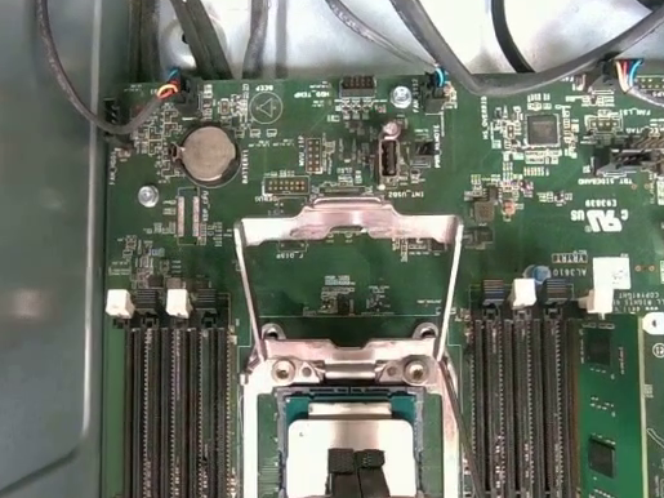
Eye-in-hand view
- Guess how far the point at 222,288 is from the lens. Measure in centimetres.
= 19
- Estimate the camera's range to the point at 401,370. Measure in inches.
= 7
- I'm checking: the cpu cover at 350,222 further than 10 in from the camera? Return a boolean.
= False
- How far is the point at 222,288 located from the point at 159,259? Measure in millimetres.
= 26
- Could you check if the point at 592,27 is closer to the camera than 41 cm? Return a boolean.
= True
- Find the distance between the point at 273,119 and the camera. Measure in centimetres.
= 19
